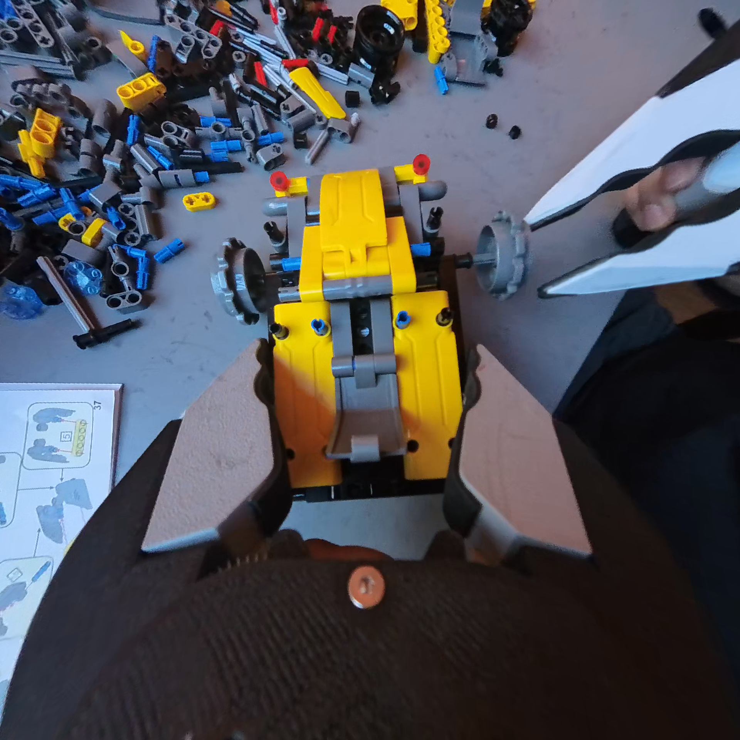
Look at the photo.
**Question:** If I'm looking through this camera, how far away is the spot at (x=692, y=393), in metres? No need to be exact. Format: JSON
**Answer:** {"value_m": 0.21}

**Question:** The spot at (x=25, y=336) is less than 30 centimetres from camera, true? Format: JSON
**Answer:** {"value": true}

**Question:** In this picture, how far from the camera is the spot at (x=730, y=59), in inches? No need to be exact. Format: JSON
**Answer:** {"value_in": 4}

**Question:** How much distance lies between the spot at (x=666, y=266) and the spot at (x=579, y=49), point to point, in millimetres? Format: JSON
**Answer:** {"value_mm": 253}

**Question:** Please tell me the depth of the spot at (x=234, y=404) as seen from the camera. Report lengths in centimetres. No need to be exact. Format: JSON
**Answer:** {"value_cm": 9}

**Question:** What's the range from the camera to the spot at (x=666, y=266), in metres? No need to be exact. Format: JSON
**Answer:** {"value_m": 0.12}

